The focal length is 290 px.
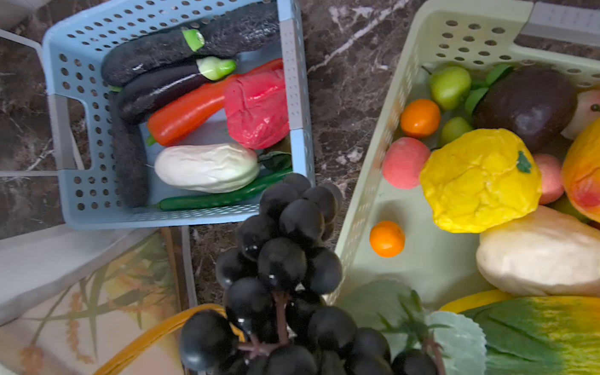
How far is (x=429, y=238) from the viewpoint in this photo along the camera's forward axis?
277 millimetres

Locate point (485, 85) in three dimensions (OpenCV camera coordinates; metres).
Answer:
(0.148, -0.075, 0.236)

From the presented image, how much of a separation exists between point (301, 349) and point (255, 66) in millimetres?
309

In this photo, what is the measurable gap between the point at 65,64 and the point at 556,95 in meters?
0.473

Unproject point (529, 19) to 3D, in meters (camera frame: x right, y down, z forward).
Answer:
(0.139, -0.094, 0.181)

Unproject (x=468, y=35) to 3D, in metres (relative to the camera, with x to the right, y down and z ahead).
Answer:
(0.117, -0.098, 0.207)

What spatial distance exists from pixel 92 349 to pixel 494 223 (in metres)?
0.309

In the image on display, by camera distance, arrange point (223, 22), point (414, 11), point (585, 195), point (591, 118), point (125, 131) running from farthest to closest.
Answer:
point (125, 131) > point (223, 22) > point (414, 11) > point (591, 118) > point (585, 195)

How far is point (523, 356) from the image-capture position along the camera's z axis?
0.174 meters

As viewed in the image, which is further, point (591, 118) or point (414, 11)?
point (414, 11)

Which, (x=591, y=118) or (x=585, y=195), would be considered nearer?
(x=585, y=195)

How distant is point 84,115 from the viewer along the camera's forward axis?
43.1 centimetres

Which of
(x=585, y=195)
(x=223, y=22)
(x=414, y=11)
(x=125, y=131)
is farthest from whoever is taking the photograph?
(x=125, y=131)

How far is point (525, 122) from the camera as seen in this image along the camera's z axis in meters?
0.205

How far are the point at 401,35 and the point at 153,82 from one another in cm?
26.9

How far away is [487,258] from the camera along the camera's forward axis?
21.4cm

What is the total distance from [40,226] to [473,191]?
2.060 ft

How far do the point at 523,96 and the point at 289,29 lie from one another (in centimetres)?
17.5

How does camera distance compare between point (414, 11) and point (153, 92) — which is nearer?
point (414, 11)

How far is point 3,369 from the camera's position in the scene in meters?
0.164

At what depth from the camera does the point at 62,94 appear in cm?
33.3

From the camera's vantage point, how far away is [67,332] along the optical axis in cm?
20.4

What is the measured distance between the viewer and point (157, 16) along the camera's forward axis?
0.314 meters
